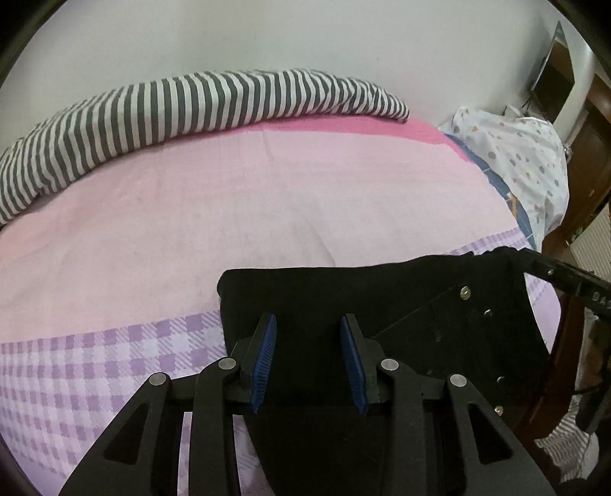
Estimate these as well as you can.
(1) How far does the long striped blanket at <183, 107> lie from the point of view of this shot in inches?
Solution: 9.1 inches
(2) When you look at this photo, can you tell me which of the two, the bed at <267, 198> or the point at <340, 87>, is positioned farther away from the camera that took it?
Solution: the point at <340, 87>
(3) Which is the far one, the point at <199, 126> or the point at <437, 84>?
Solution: the point at <437, 84>
